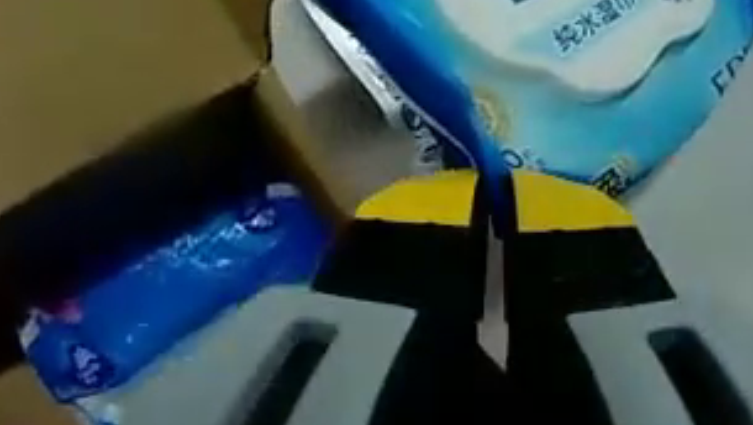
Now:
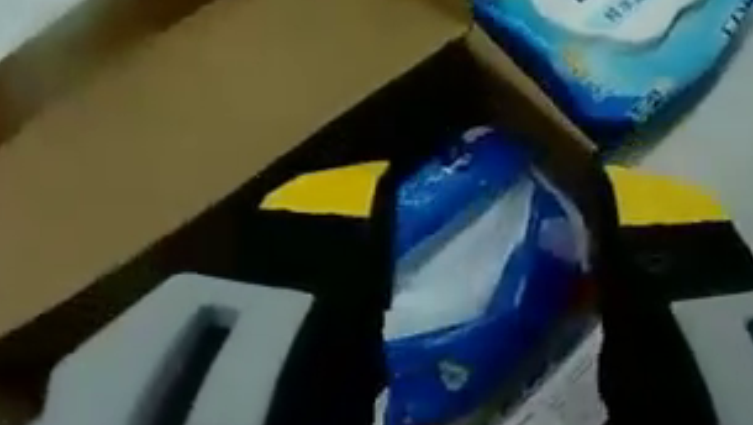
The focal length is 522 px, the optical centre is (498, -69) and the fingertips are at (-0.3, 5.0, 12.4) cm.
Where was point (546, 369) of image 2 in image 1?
out of view
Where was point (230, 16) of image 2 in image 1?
out of view
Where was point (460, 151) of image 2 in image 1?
[260, 207]
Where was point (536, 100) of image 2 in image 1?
[336, 185]
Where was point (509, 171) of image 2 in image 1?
[303, 255]
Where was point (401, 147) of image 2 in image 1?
[195, 184]
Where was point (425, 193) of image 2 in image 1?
[213, 252]
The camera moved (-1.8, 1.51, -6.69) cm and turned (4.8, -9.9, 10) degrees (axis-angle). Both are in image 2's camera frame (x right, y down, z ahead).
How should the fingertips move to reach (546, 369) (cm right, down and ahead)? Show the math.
Match in image 1: out of view, so can't triangulate
Depth by eye: about 13.6 cm
Right of the camera: about 1.7 cm
Down from the camera: about 15.5 cm
From the fingertips = (right, down, depth) - fingertips = (1.7, 15.5, 13.6) - (-0.3, 5.0, 12.4) = (2.0, 10.5, 1.2) cm
If I closed now, would that point be between the fingertips? no
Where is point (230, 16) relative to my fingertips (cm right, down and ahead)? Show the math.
Match in image 1: out of view, so can't triangulate
Depth by eye: about 23.9 cm
Right of the camera: about -13.7 cm
Down from the camera: about 4.3 cm
From the fingertips = (right, down, depth) - fingertips = (-13.7, 4.3, 23.9) - (-0.3, 5.0, 12.4) = (-13.4, -0.7, 11.5) cm
If I closed now, would that point be between the fingertips? no
